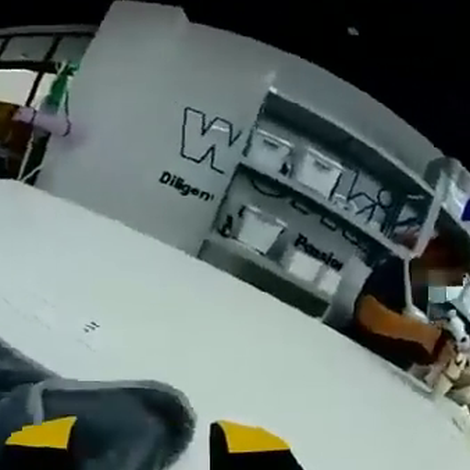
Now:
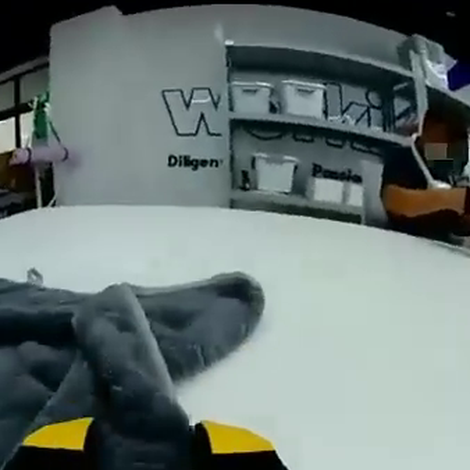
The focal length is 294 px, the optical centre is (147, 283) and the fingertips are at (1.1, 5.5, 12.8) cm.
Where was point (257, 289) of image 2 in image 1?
[190, 422]
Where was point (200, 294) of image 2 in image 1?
[127, 401]
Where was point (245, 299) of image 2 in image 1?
[172, 429]
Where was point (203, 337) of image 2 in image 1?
[111, 467]
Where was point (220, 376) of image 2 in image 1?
out of view
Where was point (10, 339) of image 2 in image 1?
out of view
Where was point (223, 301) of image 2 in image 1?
[148, 422]
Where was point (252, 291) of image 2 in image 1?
[184, 423]
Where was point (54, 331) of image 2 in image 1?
out of view
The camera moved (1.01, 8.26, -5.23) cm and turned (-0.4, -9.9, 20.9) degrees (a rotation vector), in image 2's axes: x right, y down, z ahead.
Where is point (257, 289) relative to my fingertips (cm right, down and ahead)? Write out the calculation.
Same point in image 1: (190, 422)
Lens distortion: too large to triangulate
Depth ≈ 27.3 cm
Right of the camera ≈ 10.8 cm
Down from the camera ≈ 0.6 cm
Offset = (right, down, depth) − fingertips = (10.8, 0.6, 27.3) − (1.1, 5.5, 12.8) = (9.7, -4.9, 14.5) cm
Between the fingers? no
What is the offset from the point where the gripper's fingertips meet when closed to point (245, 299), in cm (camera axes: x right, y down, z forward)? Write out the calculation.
Same point in image 1: (172, 429)
Lens distortion: too large to triangulate
Depth ≈ 27.2 cm
Right of the camera ≈ 9.4 cm
Down from the camera ≈ 1.6 cm
Offset = (right, down, depth) − fingertips = (9.4, 1.6, 27.2) − (1.1, 5.5, 12.8) = (8.3, -3.9, 14.4) cm
Between the fingers? no
